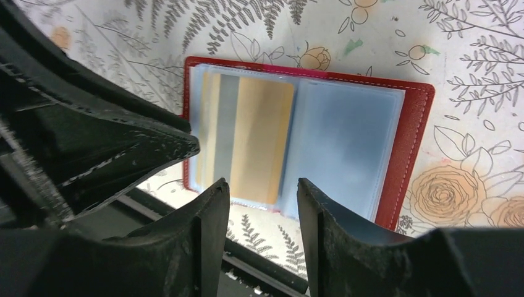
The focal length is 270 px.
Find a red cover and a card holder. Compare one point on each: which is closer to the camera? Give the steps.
Red cover: at (417, 99), depth: about 15.2 cm
Card holder: at (286, 128), depth: about 17.6 cm
Comparison: 15.2 < 17.6
Answer: red cover
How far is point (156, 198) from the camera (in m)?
0.242
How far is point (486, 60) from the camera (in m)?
0.142
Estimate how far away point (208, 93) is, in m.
0.182
